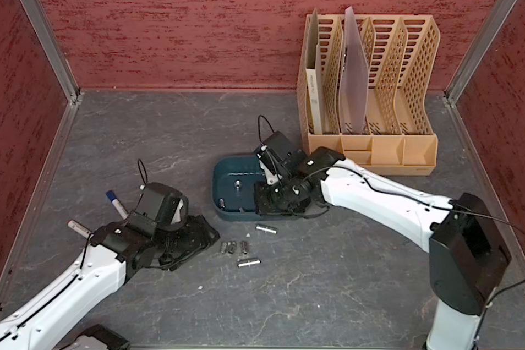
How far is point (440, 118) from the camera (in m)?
1.186
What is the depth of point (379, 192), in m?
0.530
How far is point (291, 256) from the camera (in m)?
0.905
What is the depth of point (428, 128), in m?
1.050
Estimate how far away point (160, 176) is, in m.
1.042
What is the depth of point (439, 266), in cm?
48.7
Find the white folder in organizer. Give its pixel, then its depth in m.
(312, 82), 0.885 m
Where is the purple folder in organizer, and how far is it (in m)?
(353, 121), 1.153 m
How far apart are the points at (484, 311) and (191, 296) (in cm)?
56.6
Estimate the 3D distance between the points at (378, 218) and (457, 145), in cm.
70.1
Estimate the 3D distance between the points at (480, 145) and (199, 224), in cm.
85.6
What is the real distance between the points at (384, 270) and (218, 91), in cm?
70.1
